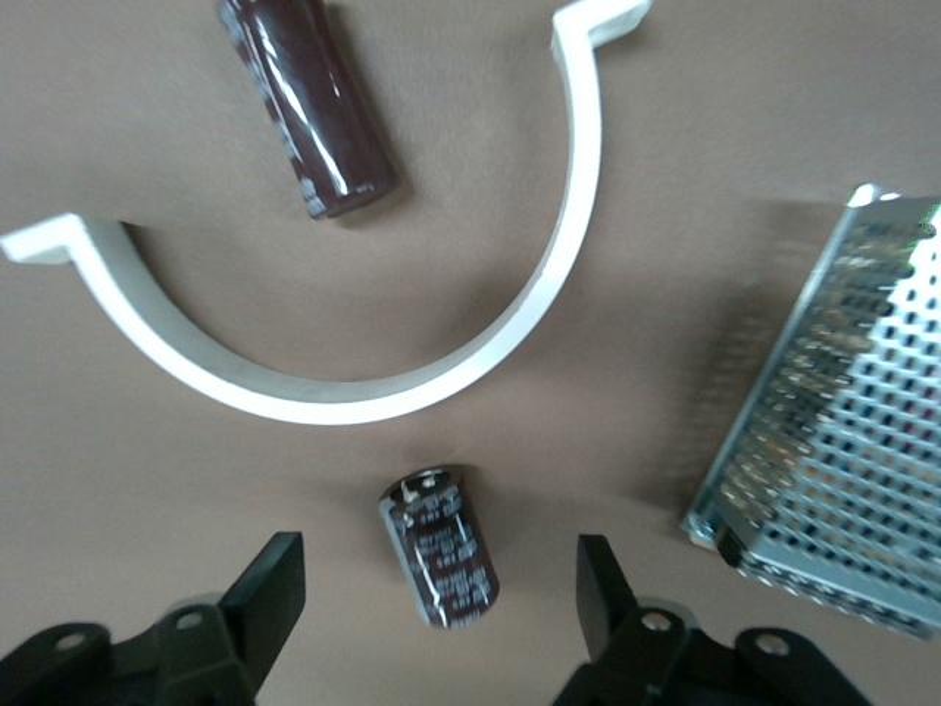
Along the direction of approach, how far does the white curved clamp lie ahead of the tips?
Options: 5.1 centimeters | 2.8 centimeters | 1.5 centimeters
2.8 centimeters
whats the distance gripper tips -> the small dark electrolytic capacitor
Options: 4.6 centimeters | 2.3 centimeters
2.3 centimeters
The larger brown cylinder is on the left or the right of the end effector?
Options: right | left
left
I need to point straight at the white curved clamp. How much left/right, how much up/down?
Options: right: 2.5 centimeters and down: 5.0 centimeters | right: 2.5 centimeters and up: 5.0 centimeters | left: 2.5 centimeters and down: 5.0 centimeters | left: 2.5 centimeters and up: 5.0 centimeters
left: 2.5 centimeters and up: 5.0 centimeters
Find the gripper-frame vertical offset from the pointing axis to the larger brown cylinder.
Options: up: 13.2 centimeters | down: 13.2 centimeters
up: 13.2 centimeters
